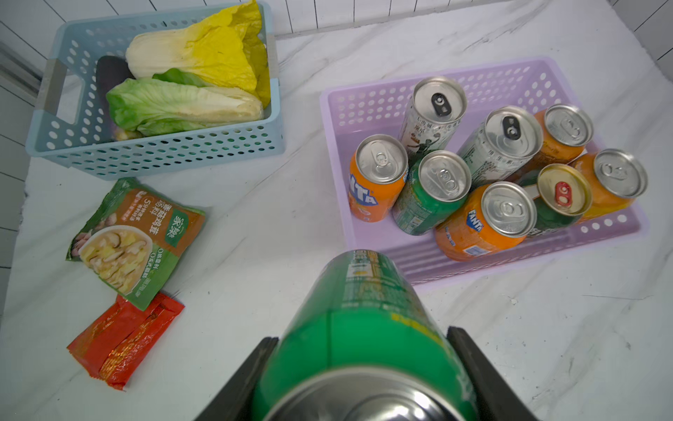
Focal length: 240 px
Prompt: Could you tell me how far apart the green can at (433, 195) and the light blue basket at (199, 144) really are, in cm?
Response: 29.1

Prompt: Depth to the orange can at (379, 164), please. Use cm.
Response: 23.9

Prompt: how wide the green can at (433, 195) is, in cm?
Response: 5.7

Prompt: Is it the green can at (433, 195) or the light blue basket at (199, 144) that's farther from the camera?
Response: light blue basket

